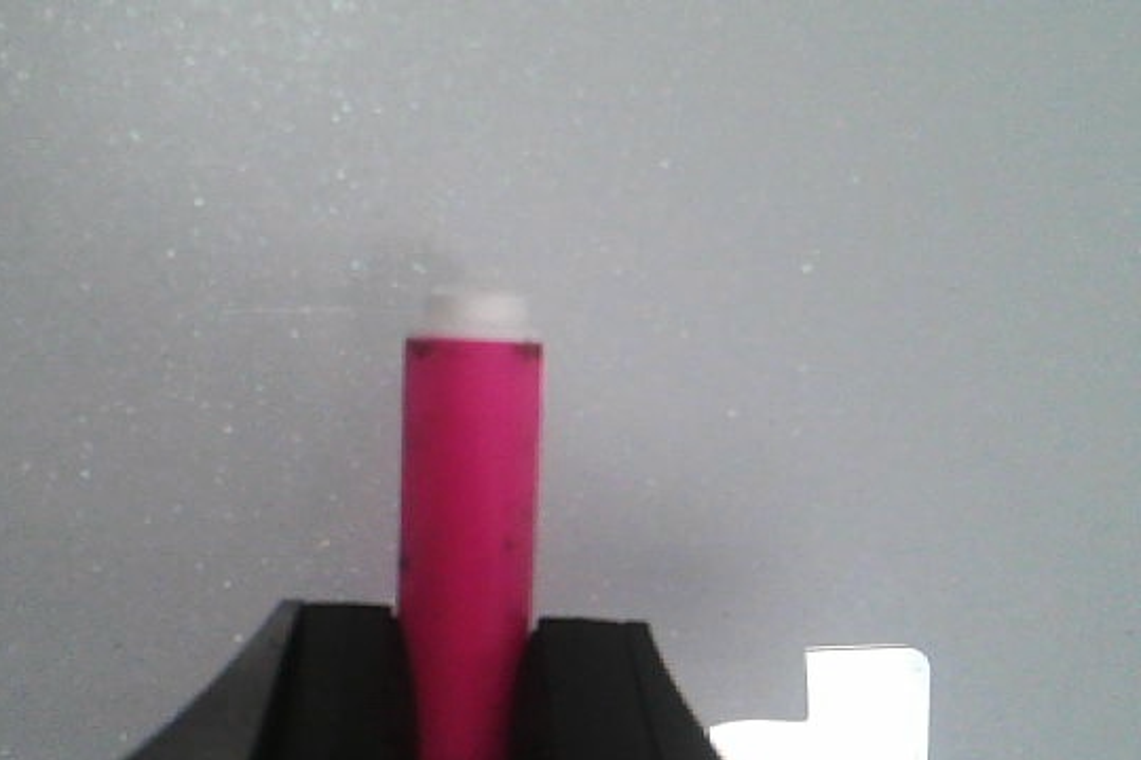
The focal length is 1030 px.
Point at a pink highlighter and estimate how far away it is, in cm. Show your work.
Position in the image: (472, 364)
Edge pixels: (408, 651), (520, 653)
Size in pixels = √((520 − 408)² + (653 − 651)²) = 112 px
Physical size ≈ 1.2 cm
Depth = focal length × physical size ÷ size in pixels = 1030 × 1.2 ÷ 112 = 11.0 cm
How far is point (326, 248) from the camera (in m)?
0.149
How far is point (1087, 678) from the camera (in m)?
0.163
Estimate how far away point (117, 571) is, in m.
0.153
